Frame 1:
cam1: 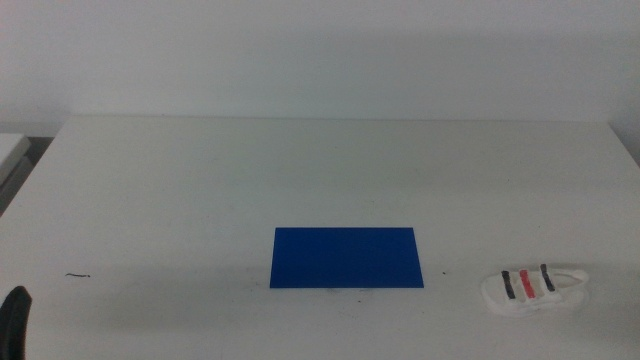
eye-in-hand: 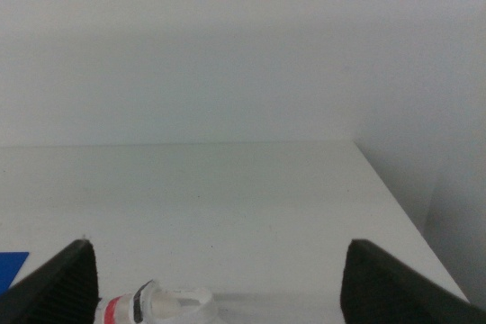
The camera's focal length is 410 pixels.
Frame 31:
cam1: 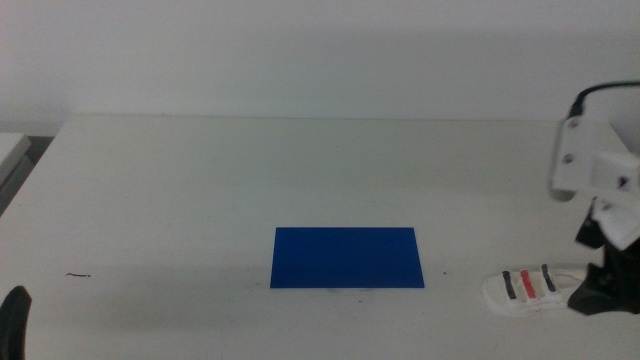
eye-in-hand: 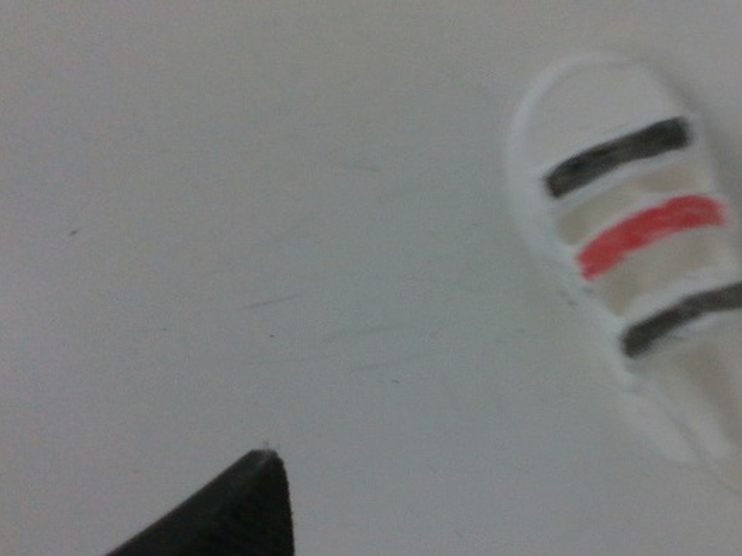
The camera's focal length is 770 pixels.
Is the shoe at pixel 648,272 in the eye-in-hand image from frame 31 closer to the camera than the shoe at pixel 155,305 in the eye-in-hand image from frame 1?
yes
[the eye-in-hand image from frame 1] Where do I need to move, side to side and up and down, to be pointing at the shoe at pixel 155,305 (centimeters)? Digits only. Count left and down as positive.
3.4, 11.1
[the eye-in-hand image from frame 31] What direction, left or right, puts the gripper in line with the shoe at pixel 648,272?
right
